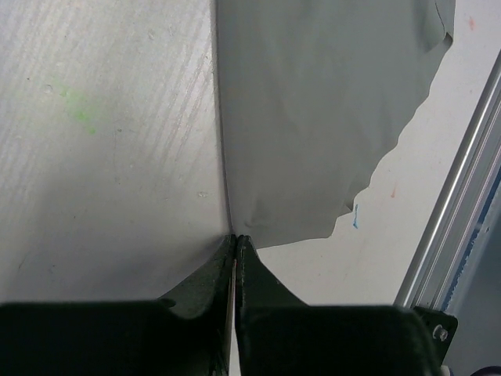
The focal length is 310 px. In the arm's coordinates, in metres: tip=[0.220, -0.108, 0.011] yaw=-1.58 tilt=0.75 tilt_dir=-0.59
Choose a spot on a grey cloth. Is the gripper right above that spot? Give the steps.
Grey cloth: pixel (324, 78)
Where the gripper would land: (234, 237)
Error right in the image ≈ 0.052 m
Error up in the image ≈ 0.078 m
Image right, in the arm's axes = (cos(yaw), sin(yaw)) = (cos(-1.58), sin(-1.58)) = (-0.009, -1.000)
Image up, in the arm's axes = (-sin(yaw), cos(yaw)) = (1.000, -0.009)
Move = error right × image right + error up × image up = 0.052 × (-0.009, -1.000) + 0.078 × (1.000, -0.009) = (0.078, -0.053) m
Goal = tip + move = (0.220, -0.108) + (0.078, -0.053) = (0.298, -0.161) m
Distance to move = √(0.078² + (-0.053)²) = 0.094 m
Lined up (within 0.02 m)? 0.094 ≥ 0.02, so no
